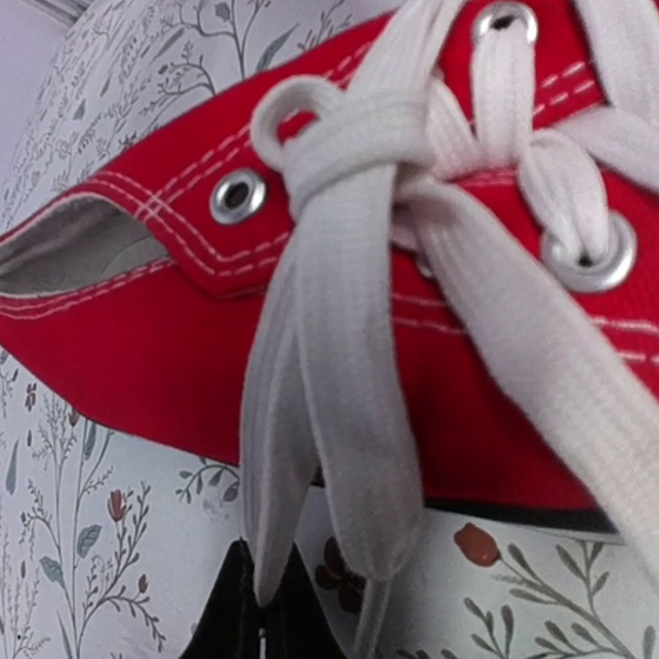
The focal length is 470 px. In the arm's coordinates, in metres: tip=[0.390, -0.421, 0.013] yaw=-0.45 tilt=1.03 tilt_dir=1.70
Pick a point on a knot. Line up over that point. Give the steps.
Knot: at (359, 134)
Going straight down, the gripper lands at: (290, 555)
Gap right in the picture ≈ 0.053 m
Gap up in the picture ≈ 0.052 m
Picture right, in the arm's axes = (cos(yaw), sin(yaw)) = (cos(-0.45), sin(-0.45)) = (0.900, -0.435)
Picture up, in the arm's axes = (-sin(yaw), cos(yaw)) = (0.435, 0.900)
Move = gap right · picture right + gap up · picture up = 0.053 · (0.900, -0.435) + 0.052 · (0.435, 0.900) = (0.070, 0.024) m
Goal = tip + move = (0.390, -0.421) + (0.070, 0.024) = (0.460, -0.397) m
Distance to move = √(0.070² + 0.024²) = 0.074 m
Already lined up (within 0.02 m)? 0.074 ≥ 0.02, so no
